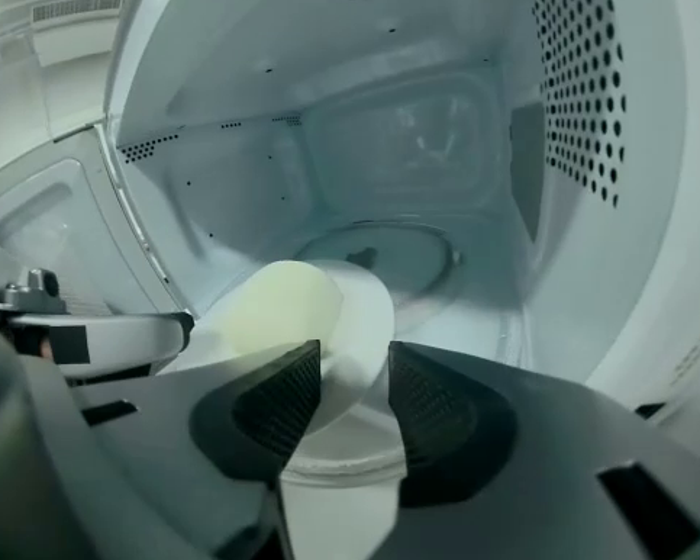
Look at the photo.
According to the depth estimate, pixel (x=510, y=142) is 134 millimetres from the camera.
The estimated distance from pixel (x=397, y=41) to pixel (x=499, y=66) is 96 millimetres.
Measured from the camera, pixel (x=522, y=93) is 75 millimetres away.
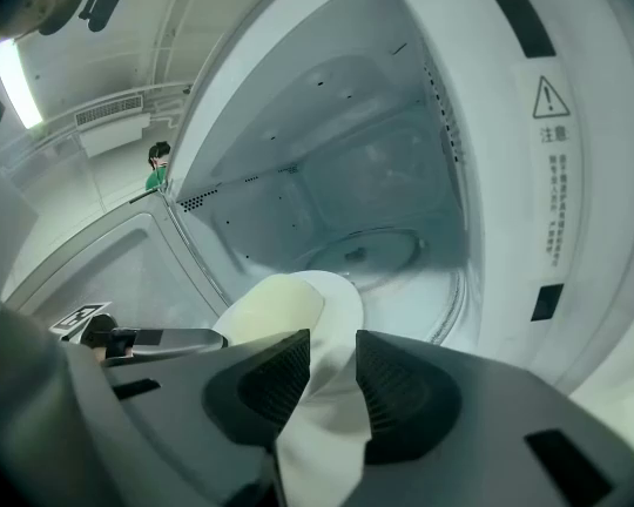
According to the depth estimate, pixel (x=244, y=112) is 92 millimetres from the camera.
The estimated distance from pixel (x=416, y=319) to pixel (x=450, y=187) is 232 millimetres.
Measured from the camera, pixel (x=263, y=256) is 309 millimetres away.
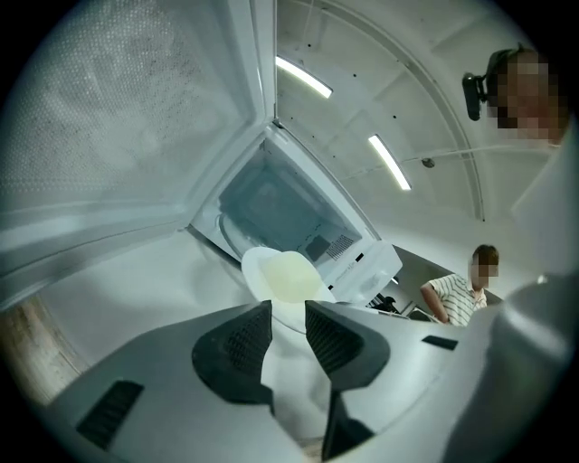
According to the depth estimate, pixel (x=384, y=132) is 2186 millimetres from the camera.
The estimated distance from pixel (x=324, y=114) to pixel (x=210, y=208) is 4345 millimetres.
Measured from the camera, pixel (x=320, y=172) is 225 millimetres away.
